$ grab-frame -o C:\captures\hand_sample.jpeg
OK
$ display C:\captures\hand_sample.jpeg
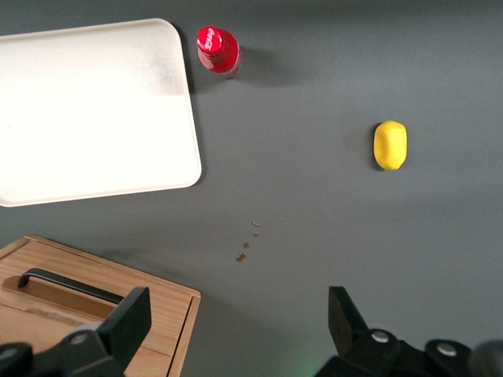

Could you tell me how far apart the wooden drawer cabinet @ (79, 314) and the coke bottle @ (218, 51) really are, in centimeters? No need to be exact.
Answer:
Between the wooden drawer cabinet @ (79, 314) and the coke bottle @ (218, 51), the distance is 41cm.
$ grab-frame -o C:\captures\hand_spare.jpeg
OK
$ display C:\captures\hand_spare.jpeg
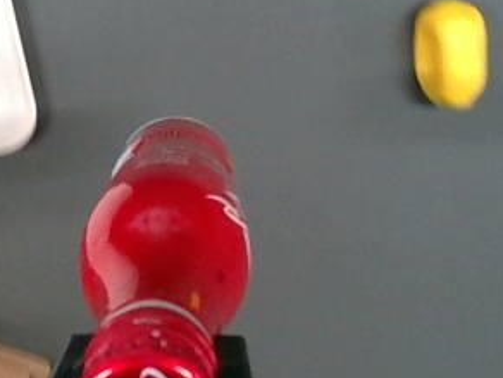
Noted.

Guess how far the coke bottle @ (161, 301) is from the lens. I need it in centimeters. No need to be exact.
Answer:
Relative to the camera, the coke bottle @ (161, 301) sits at a depth of 14cm.
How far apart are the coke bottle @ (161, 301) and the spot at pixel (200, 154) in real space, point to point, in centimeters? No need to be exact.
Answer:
The real-world distance between the coke bottle @ (161, 301) and the spot at pixel (200, 154) is approximately 8cm.
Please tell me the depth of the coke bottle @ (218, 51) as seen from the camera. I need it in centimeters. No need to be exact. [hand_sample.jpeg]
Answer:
From where the picture was taken, the coke bottle @ (218, 51) is about 32cm away.
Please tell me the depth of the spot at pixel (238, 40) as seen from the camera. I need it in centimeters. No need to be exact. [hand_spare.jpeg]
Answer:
The spot at pixel (238, 40) sits 50cm from the camera.
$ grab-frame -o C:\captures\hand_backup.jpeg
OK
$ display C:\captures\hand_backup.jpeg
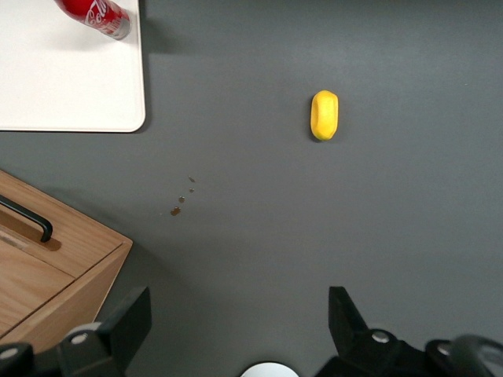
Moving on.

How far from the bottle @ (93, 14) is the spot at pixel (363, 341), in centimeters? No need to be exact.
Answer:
The Euclidean distance from the spot at pixel (363, 341) to the bottle @ (93, 14) measures 50cm.
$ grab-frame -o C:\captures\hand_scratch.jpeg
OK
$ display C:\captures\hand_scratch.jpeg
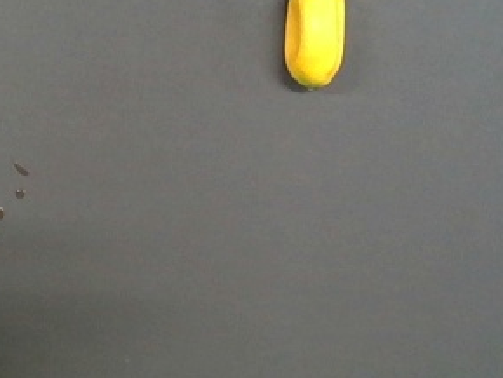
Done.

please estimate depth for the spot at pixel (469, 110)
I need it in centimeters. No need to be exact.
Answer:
Looking through the camera, the spot at pixel (469, 110) is about 58cm away.
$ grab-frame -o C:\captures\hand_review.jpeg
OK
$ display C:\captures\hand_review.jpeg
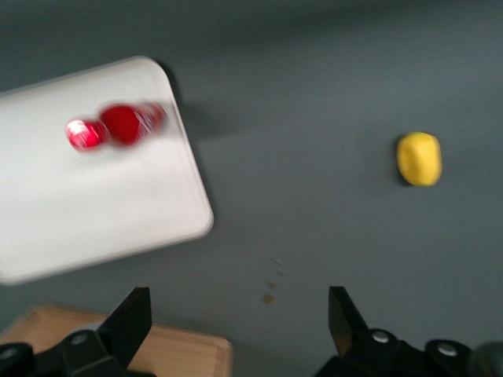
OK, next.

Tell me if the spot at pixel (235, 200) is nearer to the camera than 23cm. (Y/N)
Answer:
N
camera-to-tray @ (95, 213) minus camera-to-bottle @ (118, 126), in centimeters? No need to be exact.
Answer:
The tray @ (95, 213) is farther from the camera than the bottle @ (118, 126) by 18cm.
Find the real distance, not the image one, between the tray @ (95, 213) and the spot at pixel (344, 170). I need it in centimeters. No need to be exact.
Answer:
Straight-line distance, the tray @ (95, 213) to the spot at pixel (344, 170): 39cm.
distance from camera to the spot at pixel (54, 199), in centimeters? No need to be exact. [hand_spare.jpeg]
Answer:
The z-distance from the camera to the spot at pixel (54, 199) is 54cm.
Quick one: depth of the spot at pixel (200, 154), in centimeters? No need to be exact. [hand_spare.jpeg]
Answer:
The distance from the camera to the spot at pixel (200, 154) is 22cm.
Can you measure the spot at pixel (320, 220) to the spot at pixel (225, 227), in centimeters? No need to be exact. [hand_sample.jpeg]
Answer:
A straight line from the spot at pixel (320, 220) to the spot at pixel (225, 227) would be 18cm long.
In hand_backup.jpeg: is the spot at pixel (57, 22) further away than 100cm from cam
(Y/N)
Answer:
N
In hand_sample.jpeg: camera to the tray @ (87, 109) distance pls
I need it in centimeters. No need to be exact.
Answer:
The distance from the camera to the tray @ (87, 109) comes out to 49cm.
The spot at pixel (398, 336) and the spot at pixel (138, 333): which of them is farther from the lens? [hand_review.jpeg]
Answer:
For the spot at pixel (398, 336) versus the spot at pixel (138, 333), the deeper object is the spot at pixel (398, 336).
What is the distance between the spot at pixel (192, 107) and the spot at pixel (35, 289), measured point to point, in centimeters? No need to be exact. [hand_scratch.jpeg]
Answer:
The spot at pixel (192, 107) and the spot at pixel (35, 289) sit about 21cm from each other.
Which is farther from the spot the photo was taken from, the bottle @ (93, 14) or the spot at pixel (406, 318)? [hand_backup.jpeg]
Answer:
Ranking the bottle @ (93, 14) and the spot at pixel (406, 318) by depth, the farther comes out as the spot at pixel (406, 318).
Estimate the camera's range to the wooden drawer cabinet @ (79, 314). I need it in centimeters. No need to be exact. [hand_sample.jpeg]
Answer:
The wooden drawer cabinet @ (79, 314) sits 43cm from the camera.
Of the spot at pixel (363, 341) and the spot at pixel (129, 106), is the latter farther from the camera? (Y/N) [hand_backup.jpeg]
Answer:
Y
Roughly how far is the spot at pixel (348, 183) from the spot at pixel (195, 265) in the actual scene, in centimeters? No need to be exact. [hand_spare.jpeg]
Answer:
The estimated distance from the spot at pixel (195, 265) to the spot at pixel (348, 183) is 41cm.
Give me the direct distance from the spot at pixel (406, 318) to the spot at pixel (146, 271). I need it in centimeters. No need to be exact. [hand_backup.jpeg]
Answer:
The estimated distance from the spot at pixel (146, 271) to the spot at pixel (406, 318) is 55cm.
